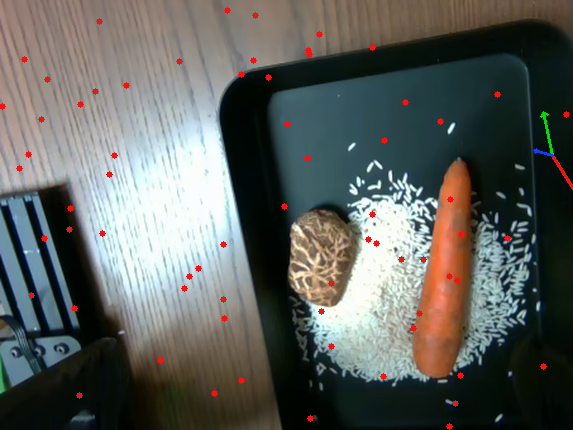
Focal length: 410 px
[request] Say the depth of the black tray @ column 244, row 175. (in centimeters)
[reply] 25.3
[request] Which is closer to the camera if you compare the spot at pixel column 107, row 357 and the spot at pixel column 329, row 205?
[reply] spot at pixel column 107, row 357
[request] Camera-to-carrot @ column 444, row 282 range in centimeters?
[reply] 23.9
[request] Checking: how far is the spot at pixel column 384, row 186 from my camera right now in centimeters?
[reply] 25.5
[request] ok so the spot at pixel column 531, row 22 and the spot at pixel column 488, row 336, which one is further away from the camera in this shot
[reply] spot at pixel column 488, row 336
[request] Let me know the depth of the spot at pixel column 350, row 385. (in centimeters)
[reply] 29.7
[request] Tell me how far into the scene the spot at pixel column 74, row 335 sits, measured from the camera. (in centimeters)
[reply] 31.6
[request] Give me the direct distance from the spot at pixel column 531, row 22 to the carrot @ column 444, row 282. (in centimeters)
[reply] 14.5
